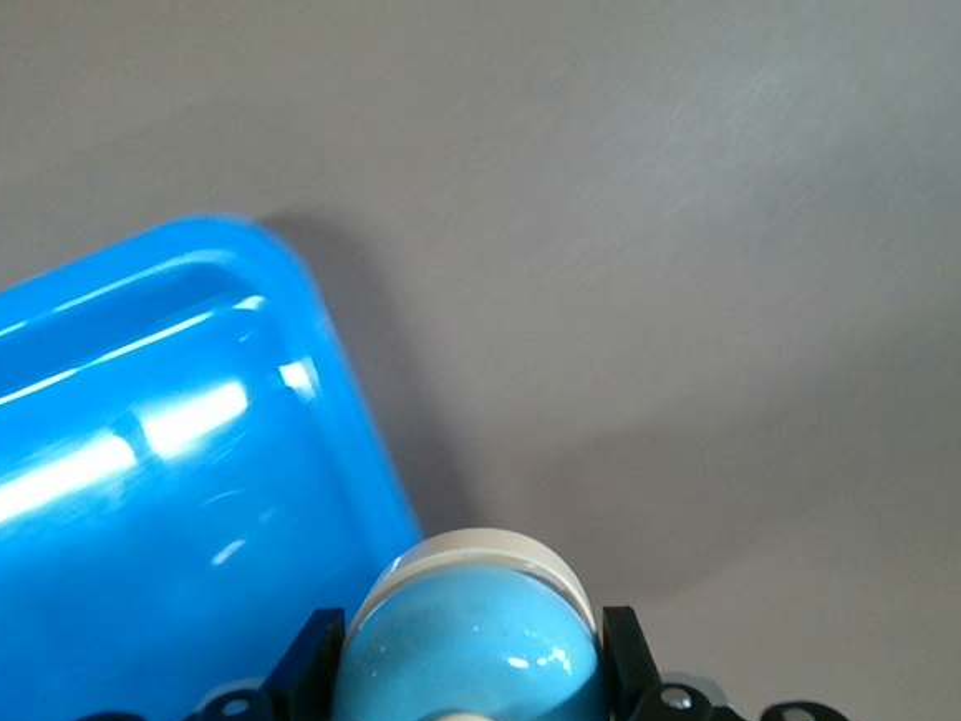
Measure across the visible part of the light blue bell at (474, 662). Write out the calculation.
Actual span ≈ 5.3 cm
Edge pixels: (340, 662), (602, 662)
Span in pixels = 602 - 340 = 262 px
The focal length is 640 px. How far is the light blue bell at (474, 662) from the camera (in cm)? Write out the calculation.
Depth = focal length × actual span / span in pixels = 640 × 5.3 / 262 = 12.9 cm
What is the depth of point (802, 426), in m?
0.234
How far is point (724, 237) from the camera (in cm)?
22.7
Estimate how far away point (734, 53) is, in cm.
22.1
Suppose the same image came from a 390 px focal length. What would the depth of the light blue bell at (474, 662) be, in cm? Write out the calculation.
Depth = focal length × actual span / span in pixels = 390 × 5.3 / 262 = 7.9 cm
